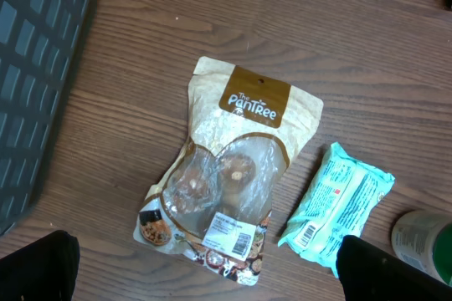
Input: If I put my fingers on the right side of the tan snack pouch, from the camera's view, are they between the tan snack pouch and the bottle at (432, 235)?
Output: yes
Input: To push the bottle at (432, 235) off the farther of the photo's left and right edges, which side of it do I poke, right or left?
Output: right
